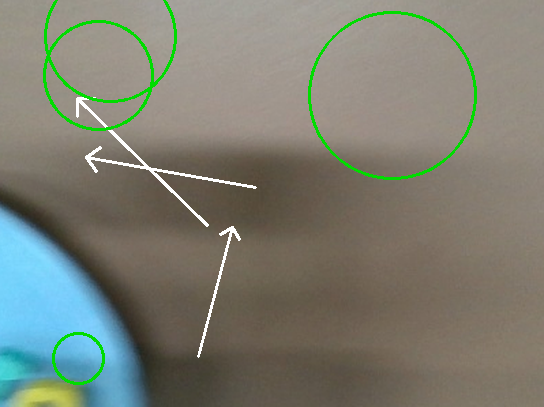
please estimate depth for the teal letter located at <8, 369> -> About 20.6 centimeters
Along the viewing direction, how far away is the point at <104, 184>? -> About 19.8 centimeters
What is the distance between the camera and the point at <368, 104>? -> About 19.6 centimeters
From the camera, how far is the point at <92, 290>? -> About 20.6 centimeters
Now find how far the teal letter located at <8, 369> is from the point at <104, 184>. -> About 8.8 centimeters
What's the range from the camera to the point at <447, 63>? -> About 19.4 centimeters
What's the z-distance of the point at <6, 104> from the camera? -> About 19.0 centimeters
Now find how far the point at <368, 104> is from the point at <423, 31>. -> About 3.0 centimeters
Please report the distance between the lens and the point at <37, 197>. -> About 19.8 centimeters
